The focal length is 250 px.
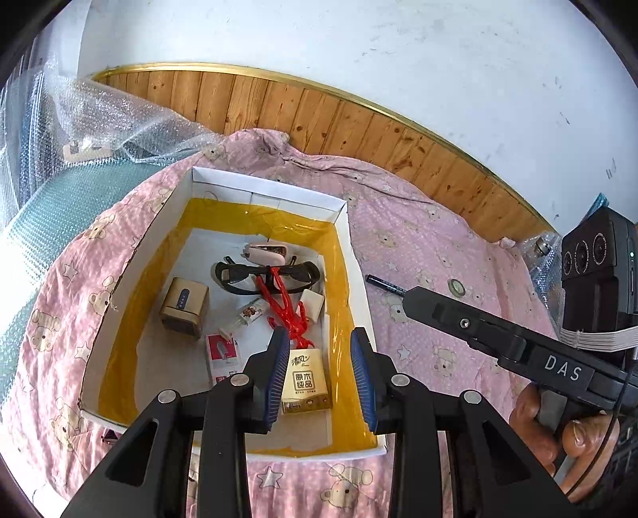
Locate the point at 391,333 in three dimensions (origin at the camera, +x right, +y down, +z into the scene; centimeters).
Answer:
(11.4, 9.9, 36.6)

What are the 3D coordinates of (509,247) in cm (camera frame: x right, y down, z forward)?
(75.1, -8.9, 75.3)

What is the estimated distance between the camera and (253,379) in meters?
0.081

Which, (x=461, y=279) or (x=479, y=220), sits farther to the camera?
(x=479, y=220)

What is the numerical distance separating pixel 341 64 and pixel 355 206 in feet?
1.194

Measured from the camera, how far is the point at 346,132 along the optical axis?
56.0 centimetres

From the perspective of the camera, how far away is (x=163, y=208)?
212 millimetres

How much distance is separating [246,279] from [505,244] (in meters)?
0.948

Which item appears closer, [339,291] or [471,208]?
[339,291]

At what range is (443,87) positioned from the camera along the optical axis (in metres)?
0.434

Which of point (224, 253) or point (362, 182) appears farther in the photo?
point (362, 182)

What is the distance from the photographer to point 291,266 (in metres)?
0.352

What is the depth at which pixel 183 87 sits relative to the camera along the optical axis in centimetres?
44.0

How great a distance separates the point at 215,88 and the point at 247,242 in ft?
1.504

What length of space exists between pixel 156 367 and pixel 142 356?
2.2cm

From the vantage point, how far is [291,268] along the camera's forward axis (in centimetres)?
34.9

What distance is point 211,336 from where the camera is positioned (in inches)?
10.10

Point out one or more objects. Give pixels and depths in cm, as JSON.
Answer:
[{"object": "gold tin", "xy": [184, 302], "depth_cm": 23.8}, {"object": "white box", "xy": [263, 190], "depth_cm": 30.9}, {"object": "tan tissue pack", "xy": [307, 381], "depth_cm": 25.1}, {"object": "small printed tube", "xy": [249, 313], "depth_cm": 29.1}, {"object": "pink case", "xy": [266, 251], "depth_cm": 35.0}, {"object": "red-and-white packet", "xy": [223, 353], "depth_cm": 24.9}]
